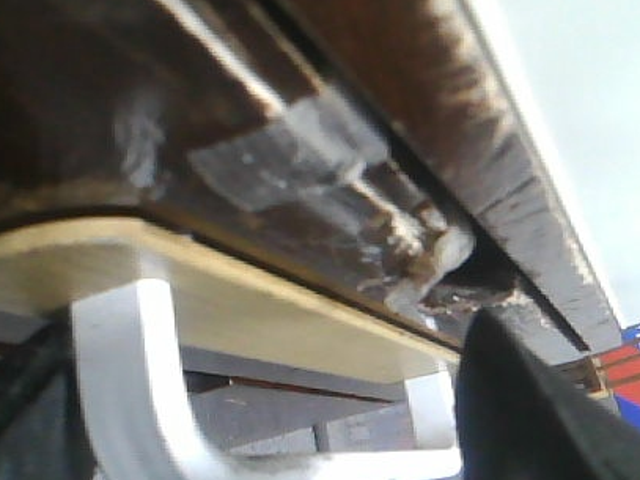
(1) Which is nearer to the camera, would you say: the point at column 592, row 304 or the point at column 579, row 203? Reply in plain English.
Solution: The point at column 592, row 304 and the point at column 579, row 203 differ in depth, and the closer of them is the point at column 579, row 203.
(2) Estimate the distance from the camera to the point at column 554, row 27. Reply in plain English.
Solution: The point at column 554, row 27 appears at a camera distance of 3.5 inches.
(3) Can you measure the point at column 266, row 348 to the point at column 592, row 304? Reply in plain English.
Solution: Going straight from the point at column 266, row 348 to the point at column 592, row 304 covers 3.5 inches.
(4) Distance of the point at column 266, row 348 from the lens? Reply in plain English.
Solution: The point at column 266, row 348 has a depth from the camera of 5.6 inches.
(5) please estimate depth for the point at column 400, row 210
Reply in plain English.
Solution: The point at column 400, row 210 is at a depth of 4.2 inches.
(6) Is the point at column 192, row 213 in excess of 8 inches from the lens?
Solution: no
